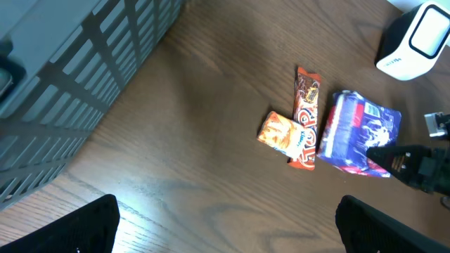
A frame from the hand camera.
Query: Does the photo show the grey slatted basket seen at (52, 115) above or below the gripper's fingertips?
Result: above
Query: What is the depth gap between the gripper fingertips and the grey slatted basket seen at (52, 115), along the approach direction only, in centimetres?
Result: 9.0 centimetres
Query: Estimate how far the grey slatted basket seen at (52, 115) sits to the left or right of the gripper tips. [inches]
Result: left by 5.3 inches
